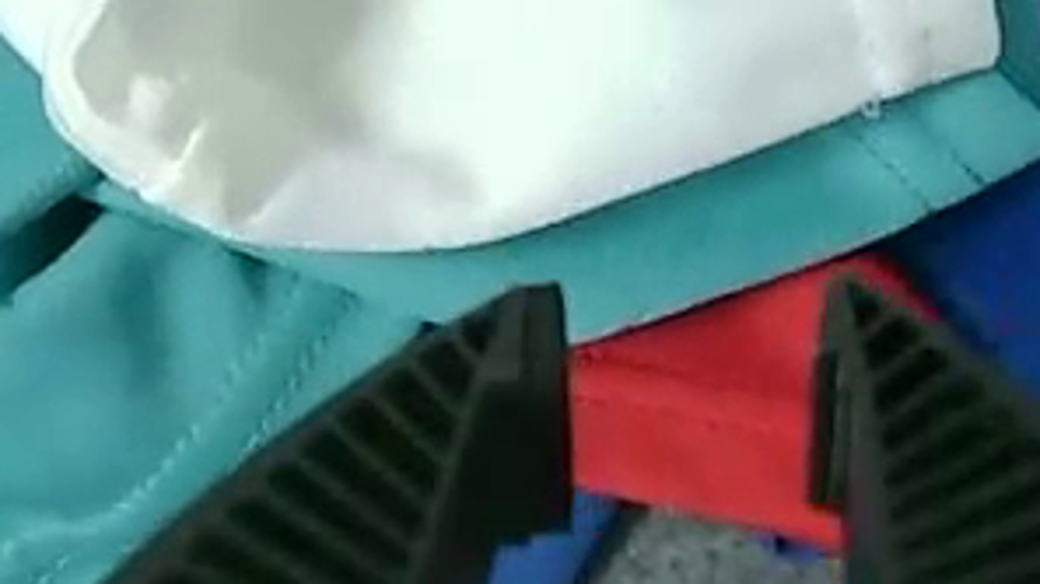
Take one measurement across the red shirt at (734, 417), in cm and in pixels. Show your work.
Physical size ≈ 2.9 cm
Opposite edges: (710, 517), (767, 283)
Size in pixels = √((767 − 710)² + (517 − 283)²) = 241 px
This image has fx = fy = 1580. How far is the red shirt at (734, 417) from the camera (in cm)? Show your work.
Distance from the camera = focal length × physical size / size in pixels = 1580 × 2.9 / 241 = 19.0 cm
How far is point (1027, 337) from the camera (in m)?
0.198
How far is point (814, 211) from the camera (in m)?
0.190
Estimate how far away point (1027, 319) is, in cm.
19.9
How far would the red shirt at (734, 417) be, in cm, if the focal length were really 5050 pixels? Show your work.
Distance from the camera = focal length × physical size / size in pixels = 5050 × 2.9 / 241 = 60.8 cm
